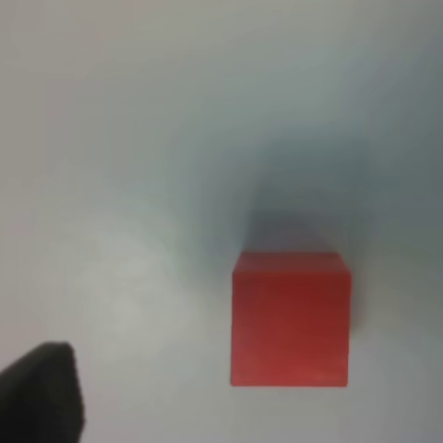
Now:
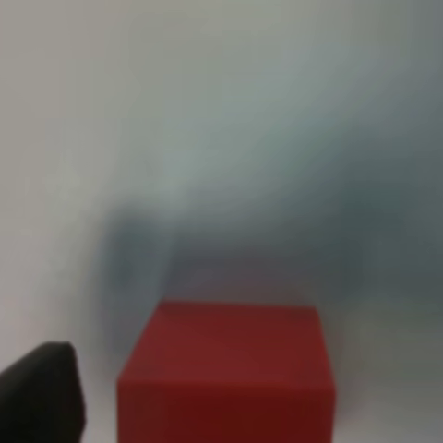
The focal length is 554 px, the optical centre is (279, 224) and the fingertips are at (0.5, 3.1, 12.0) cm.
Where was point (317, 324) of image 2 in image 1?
[337, 259]
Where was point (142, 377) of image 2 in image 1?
[244, 270]
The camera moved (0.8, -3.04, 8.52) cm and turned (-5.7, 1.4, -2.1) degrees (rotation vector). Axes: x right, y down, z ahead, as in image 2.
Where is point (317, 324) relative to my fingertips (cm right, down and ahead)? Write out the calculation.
Match in image 1: (337, 259)
Lens distortion: small
Corrected for the turn = (337, 259) rotated by (5.7, -1.4, 2.1) degrees = (323, 206)
Disparity in y = 206 − 324 = -118 px
Pixels from centre = 206 − 224 = -18 px
Depth = (focal length × move down − pixels from centre × move ahead) ÷ disparity = (554 × (-3.04) − (-18) × 8.52) ÷ (-118) = (-1684.16 − (-153.36)) ÷ (-118) = -1530.8 ÷ (-118) = 13.0 cm
Right of the camera = (x − centre x) × depth ÷ focal length = (317 − 279) × 13.0 ÷ 554 = 0.9 cm
Down from the camera = (y − centre y) × depth ÷ focal length = (324 − 224) × 13.0 ÷ 554 = 2.3 cm
Offset = (right, down, depth) − fingertips = (0.9, 2.3, 13.0) − (0.5, 3.1, 12.0) = (0.4, -0.8, 1.0) cm
If I closed now, would that point be between the fingertips? maybe
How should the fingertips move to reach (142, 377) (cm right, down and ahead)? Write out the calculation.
Match in image 1: (244, 270)
Lens distortion: small
Corrected for the turn = (244, 270) rotated by (5.7, -1.4, 2.1) degrees = (230, 213)
Disparity in y = 213 − 377 = -164 px
Pixels from centre = 213 − 224 = -11 px
Depth = (focal length × move down − pixels from centre × move ahead) ÷ disparity = (554 × (-3.04) − (-11) × 8.52) ÷ (-164) = (-1684.16 − (-93.72)) ÷ (-164) = -1590.44 ÷ (-164) = 9.7 cm
Right of the camera = (x − centre x) × depth ÷ focal length = (142 − 279) × 9.7 ÷ 554 = -2.4 cm
Down from the camera = (y − centre y) × depth ÷ focal length = (377 − 224) × 9.7 ÷ 554 = 2.7 cm
Offset = (right, down, depth) − fingertips = (-2.4, 2.7, 9.7) − (0.5, 3.1, 12.0) = (-2.9, -0.4, -2.3) cm
If I closed now, would that point be between the fingertips? maybe
